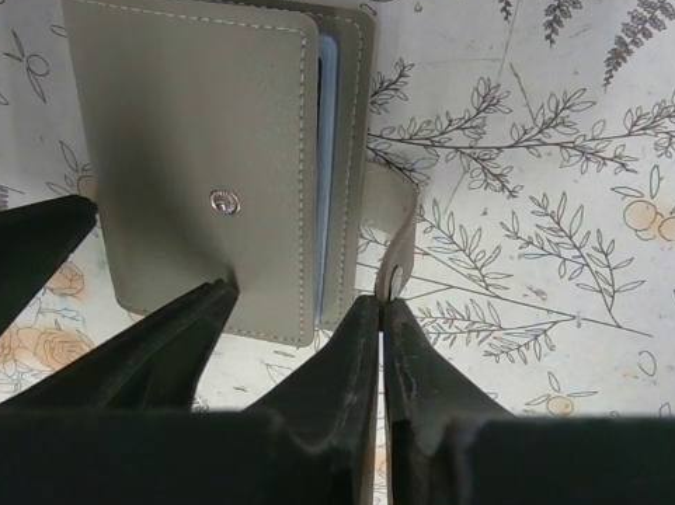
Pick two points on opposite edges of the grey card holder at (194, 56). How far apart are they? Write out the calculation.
Real size ~ 8.1 cm
Edges: (96, 176), (365, 128)
Size in pixels = sqrt((365 - 96)**2 + (176 - 128)**2) = 273 px
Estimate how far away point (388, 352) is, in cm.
10.9
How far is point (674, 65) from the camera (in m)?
0.149
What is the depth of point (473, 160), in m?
0.170
